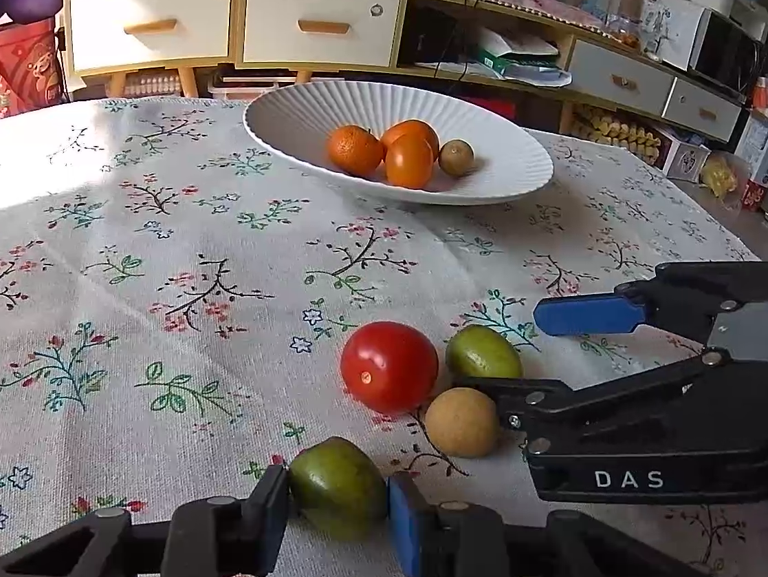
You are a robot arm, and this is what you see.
In a Ken Burns effect going from the lighter green lime to the dark green fruit at x=340, y=489, does the view drift right or left?
A: right
B: left

B

If the robot grabbed the lighter green lime when it meant to grab the dark green fruit at x=340, y=489, did it err to the right or left?
A: left
B: right

B

Suppose a haze effect is added that grows stronger toward the top of the picture; which of the dark green fruit at x=340, y=489 or the lighter green lime looks hazier?
A: the lighter green lime
B: the dark green fruit

A

